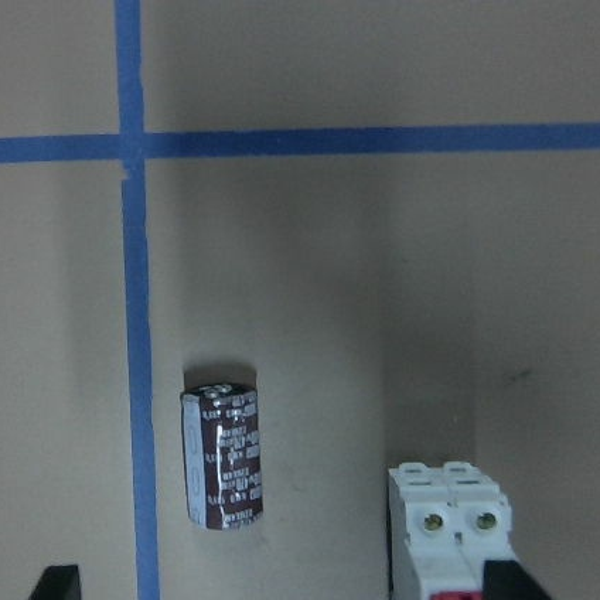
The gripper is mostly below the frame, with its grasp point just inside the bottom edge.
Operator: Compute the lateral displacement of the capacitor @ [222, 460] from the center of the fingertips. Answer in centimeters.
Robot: left by 1.3 centimetres
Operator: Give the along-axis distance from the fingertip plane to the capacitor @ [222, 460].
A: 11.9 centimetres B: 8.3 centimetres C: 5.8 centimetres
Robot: B
